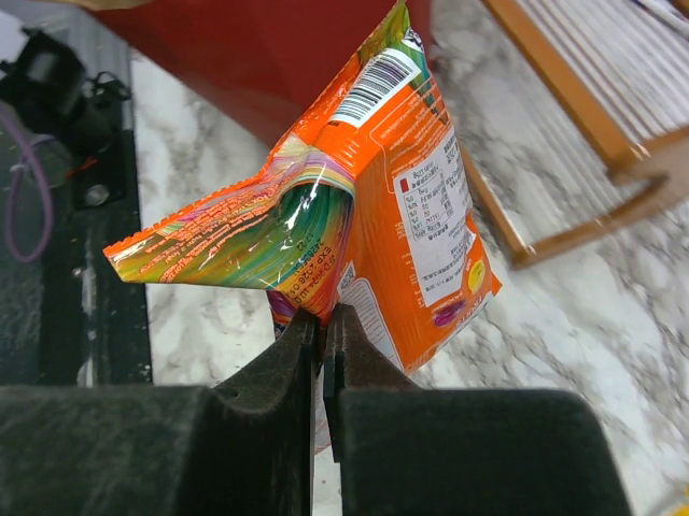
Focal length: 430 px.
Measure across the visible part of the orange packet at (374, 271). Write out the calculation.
Physical size ≈ 9.9 cm
Endpoints: (272, 151), (439, 346)
Apparent size = √((439 − 272)² + (346 − 151)²) = 257 px
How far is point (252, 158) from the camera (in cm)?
52.1
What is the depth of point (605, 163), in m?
0.289
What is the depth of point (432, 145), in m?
0.143
